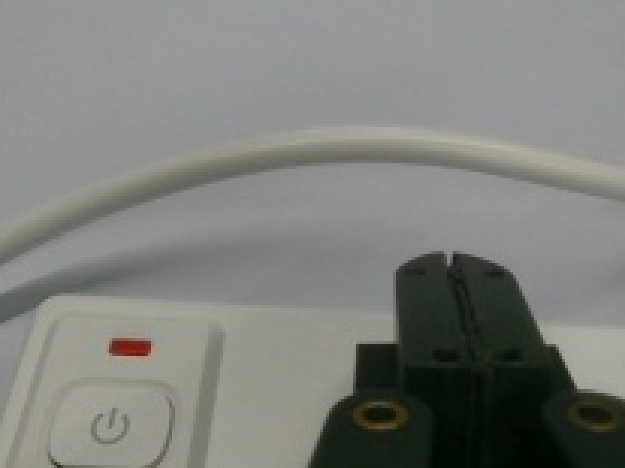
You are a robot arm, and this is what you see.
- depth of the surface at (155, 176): 13.1cm.
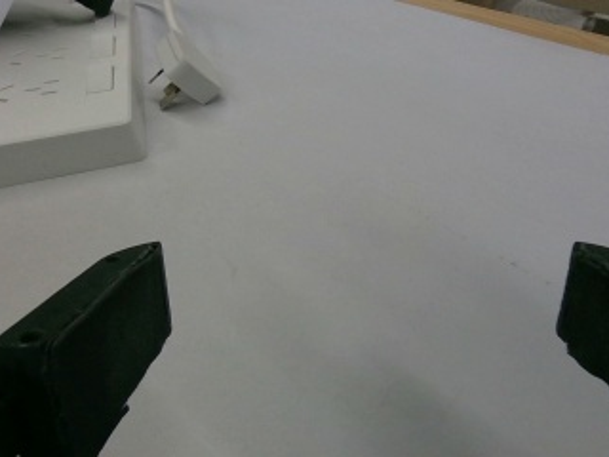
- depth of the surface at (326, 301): 16.2cm.
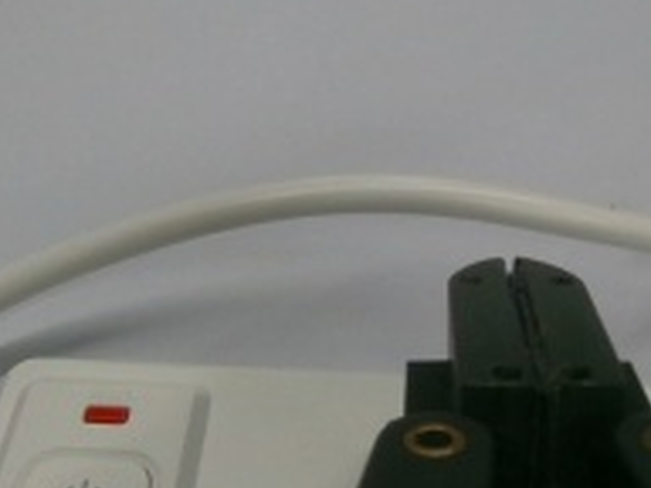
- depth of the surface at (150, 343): 15.6cm.
